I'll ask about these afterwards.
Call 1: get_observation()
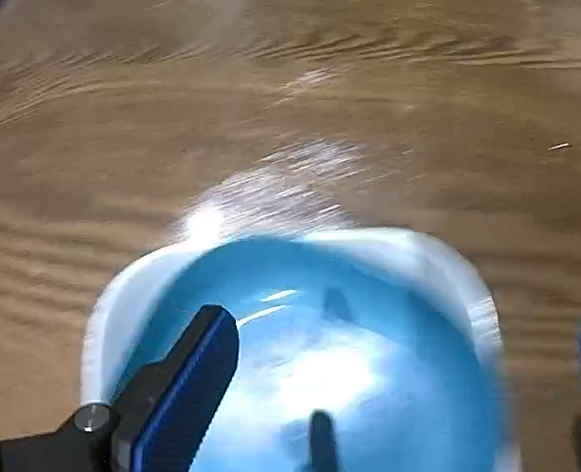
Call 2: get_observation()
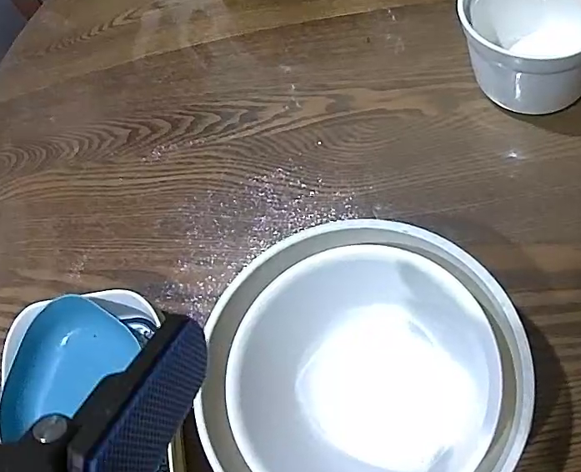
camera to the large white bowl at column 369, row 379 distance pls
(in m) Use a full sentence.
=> The estimated depth of the large white bowl at column 369, row 379 from the camera is 0.251 m.
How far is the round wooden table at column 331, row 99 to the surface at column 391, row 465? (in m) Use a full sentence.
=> A string stretched from the round wooden table at column 331, row 99 to the surface at column 391, row 465 would measure 0.227 m.
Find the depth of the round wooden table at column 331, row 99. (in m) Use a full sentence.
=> The round wooden table at column 331, row 99 is at a depth of 0.329 m.
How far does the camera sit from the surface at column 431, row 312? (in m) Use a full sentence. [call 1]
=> The image puts the surface at column 431, row 312 at a depth of 0.170 m.
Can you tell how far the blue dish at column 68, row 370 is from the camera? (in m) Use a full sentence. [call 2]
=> The scene depth at the blue dish at column 68, row 370 is 0.308 m.
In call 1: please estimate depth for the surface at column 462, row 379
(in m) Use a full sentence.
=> In camera coordinates, the surface at column 462, row 379 has a depth of 0.164 m.
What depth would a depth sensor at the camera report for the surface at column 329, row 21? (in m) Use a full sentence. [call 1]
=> The range from the camera to the surface at column 329, row 21 is 0.285 m.
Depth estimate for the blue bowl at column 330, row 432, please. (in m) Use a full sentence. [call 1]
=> Relative to the camera, the blue bowl at column 330, row 432 sits at a depth of 0.187 m.
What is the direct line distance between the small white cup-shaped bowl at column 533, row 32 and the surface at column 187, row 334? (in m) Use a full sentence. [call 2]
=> Taking depth into account, the small white cup-shaped bowl at column 533, row 32 and the surface at column 187, row 334 are 0.279 m apart.
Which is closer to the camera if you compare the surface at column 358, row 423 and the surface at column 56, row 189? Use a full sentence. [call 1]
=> Of the surface at column 358, row 423 and the surface at column 56, row 189, the camera is closer to the surface at column 358, row 423.
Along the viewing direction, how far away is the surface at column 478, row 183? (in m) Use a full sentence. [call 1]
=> From the lens, the surface at column 478, row 183 is about 0.225 m away.
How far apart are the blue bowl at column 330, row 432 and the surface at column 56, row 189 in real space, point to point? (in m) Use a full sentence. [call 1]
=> From the blue bowl at column 330, row 432 to the surface at column 56, row 189 it is 0.196 m.
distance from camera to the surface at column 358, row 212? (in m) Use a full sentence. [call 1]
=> The scene depth at the surface at column 358, row 212 is 0.231 m.
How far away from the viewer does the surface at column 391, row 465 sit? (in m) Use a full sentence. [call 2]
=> The camera is separated from the surface at column 391, row 465 by 0.229 m.
